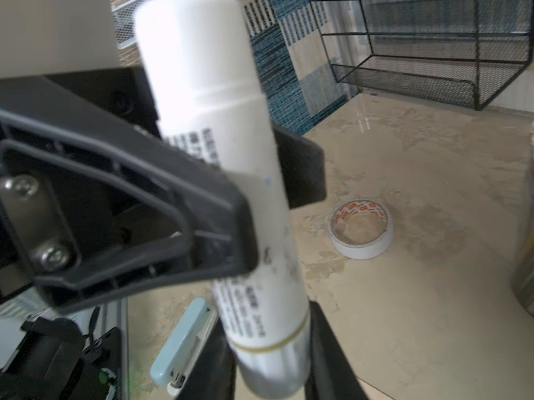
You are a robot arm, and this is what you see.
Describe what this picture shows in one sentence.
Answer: A black robotic gripper holds a white cylindrical tube above a beige tabletop with a roll of tape, a light blue object and a black wire mesh organizer on it.
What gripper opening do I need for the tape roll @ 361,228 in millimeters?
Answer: 89
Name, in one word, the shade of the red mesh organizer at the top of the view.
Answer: Black
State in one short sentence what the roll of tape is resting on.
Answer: The roll of tape is on the beige tabletop.
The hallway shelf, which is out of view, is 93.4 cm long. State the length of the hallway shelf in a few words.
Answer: 93.4 cm
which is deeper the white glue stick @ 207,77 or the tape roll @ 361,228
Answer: tape roll
